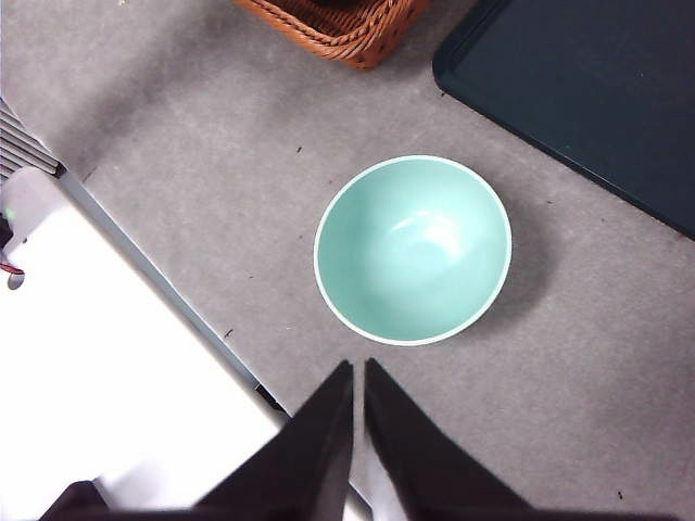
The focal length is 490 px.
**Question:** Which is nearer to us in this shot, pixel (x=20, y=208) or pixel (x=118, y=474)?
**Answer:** Of the two, pixel (x=20, y=208) and pixel (x=118, y=474), the one nearest the camera is pixel (x=118, y=474).

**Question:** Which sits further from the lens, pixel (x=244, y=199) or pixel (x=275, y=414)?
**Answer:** Of the pair pixel (x=275, y=414) and pixel (x=244, y=199), the one farther out is pixel (x=244, y=199).

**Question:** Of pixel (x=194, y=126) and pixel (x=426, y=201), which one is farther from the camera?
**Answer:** When pixel (x=426, y=201) and pixel (x=194, y=126) are compared by camera distance, the farther is pixel (x=194, y=126).

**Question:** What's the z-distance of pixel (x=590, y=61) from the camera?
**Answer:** The distance between the lens and pixel (x=590, y=61) is 35.1 cm.

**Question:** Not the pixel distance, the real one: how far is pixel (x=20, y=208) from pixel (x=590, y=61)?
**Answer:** The distance from pixel (x=20, y=208) to pixel (x=590, y=61) is 51.3 cm.

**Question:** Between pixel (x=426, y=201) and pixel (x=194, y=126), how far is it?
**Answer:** The direct distance between pixel (x=194, y=126) and pixel (x=426, y=201) works out to 23.6 cm.

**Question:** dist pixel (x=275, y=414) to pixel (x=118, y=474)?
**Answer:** The distance from pixel (x=275, y=414) to pixel (x=118, y=474) is 12.7 cm.

